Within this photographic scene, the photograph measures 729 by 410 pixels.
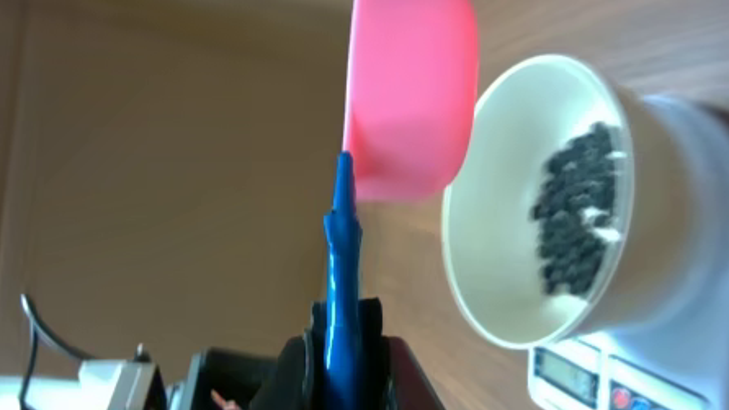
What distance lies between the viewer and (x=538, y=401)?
1.329 feet

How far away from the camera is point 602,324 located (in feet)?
0.888

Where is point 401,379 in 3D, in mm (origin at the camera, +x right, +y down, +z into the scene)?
(5, 25, 77)

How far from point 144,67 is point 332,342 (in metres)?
0.974

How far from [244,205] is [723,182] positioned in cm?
84.5

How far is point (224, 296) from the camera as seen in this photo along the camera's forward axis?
101.7 cm

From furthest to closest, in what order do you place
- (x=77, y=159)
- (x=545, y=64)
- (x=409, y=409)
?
(x=77, y=159), (x=545, y=64), (x=409, y=409)

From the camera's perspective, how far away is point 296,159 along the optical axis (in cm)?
103.5

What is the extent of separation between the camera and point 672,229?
10.21 inches

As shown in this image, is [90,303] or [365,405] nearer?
[365,405]

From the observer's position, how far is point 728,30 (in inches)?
11.98

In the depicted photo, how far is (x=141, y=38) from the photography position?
92.7cm

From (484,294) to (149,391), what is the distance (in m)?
0.220

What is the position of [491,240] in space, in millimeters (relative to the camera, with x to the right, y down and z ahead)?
(90, 25, 384)

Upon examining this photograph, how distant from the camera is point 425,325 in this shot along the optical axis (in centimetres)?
62.7

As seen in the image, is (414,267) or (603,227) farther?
(414,267)

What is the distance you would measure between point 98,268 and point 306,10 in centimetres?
61.5

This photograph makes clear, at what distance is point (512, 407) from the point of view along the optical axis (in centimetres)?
45.9

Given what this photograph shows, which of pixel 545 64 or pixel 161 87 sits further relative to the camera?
pixel 161 87

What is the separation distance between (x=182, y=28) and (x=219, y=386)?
751 mm

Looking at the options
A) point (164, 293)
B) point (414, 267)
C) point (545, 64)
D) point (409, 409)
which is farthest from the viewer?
point (164, 293)

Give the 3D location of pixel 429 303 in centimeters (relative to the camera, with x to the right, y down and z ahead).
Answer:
(7.4, 11.2, 62.4)

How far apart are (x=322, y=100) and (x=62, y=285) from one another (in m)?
0.579
